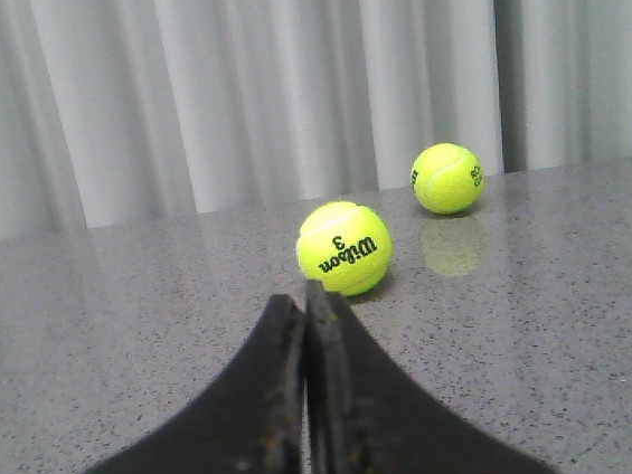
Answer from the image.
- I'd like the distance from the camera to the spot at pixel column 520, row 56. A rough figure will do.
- 620 mm
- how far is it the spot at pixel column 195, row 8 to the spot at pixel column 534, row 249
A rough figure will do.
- 443 mm
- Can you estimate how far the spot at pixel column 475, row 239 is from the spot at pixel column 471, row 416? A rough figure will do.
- 227 mm
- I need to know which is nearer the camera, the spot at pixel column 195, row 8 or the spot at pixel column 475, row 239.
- The spot at pixel column 475, row 239
